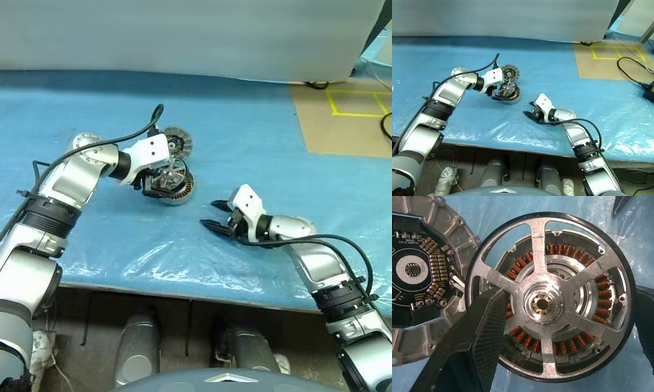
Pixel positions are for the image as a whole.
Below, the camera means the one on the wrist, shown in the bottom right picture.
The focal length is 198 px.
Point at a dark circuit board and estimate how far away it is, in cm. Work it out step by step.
Position in the image: (413, 275)
Edge pixels: (420, 222), (420, 321)
Apparent size = 321 − 222 = 99 px
Physical size ≈ 5.6 cm
Distance from the camera = focal length × physical size / apparent size = 198 × 5.6 / 99 = 11.2 cm
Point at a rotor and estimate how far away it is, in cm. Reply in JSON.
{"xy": [545, 302], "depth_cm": 8.9}
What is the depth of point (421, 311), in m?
0.104
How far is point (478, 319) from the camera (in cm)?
6.8
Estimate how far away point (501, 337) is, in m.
0.085
